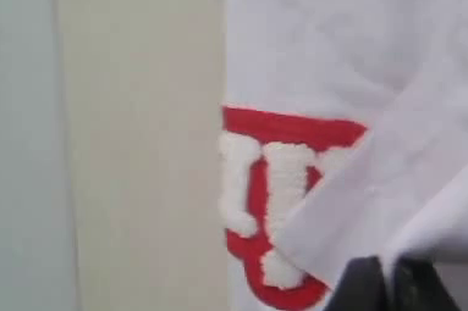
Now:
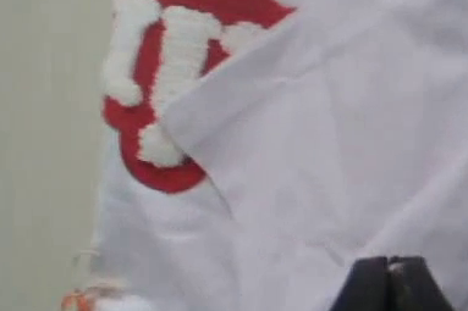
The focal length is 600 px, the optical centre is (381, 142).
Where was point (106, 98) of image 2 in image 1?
[227, 231]
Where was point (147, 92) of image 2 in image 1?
[261, 222]
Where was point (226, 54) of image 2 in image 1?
[322, 176]
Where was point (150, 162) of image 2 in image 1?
[274, 286]
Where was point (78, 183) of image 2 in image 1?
[212, 307]
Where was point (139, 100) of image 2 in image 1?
[256, 230]
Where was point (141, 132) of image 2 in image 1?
[262, 259]
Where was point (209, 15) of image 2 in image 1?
[303, 145]
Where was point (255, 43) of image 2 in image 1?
[345, 161]
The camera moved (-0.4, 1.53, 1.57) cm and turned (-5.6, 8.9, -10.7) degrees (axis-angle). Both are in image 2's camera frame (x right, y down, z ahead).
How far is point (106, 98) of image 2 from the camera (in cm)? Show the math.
Same point in image 1: (227, 231)
Lens distortion: small
Corrected for the turn = (227, 231) rotated by (5.6, -8.9, 10.7) degrees = (115, 135)
Parallax in y = 135 - 98 = 37 px
Pixels from centre = 135 - 142 = -7 px
Depth = (focal length · move down - pixels from centre · move ahead) / parallax = (600 · 1.53 - (-7) · 1.57) / 37 = (918 - (-10.99)) / 37 = 928.99 / 37 = 25.1 cm
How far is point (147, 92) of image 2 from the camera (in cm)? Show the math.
Same point in image 1: (261, 222)
Lens distortion: small
Corrected for the turn = (261, 222) rotated by (5.6, -8.9, 10.7) degrees = (154, 132)
Parallax in y = 132 - 92 = 40 px
Pixels from centre = 132 - 142 = -10 px
Depth = (focal length · move down - pixels from centre · move ahead) / parallax = (600 · 1.53 - (-10) · 1.57) / 40 = (918 - (-15.7)) / 40 = 933.7 / 40 = 23.3 cm
